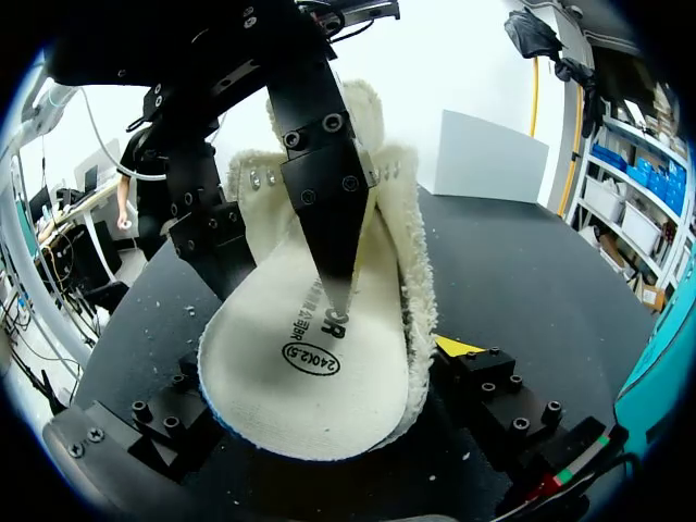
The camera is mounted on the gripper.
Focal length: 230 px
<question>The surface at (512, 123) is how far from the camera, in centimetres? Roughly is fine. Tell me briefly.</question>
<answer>In camera coordinates, the surface at (512, 123) has a depth of 127 cm.</answer>
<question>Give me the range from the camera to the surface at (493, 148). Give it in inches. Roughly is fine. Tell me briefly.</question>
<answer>In this image, the depth of the surface at (493, 148) is roughly 12 in.</answer>
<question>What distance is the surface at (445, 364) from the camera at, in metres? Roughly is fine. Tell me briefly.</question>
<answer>In this image, the depth of the surface at (445, 364) is roughly 0.08 m.</answer>
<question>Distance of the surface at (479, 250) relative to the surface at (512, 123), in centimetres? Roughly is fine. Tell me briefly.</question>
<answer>A string stretched from the surface at (512, 123) to the surface at (479, 250) would measure 193 cm.</answer>
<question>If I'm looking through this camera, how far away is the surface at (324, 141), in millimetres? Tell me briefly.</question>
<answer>Relative to the camera, the surface at (324, 141) sits at a depth of 60 mm.</answer>
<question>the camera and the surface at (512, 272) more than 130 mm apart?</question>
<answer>yes</answer>
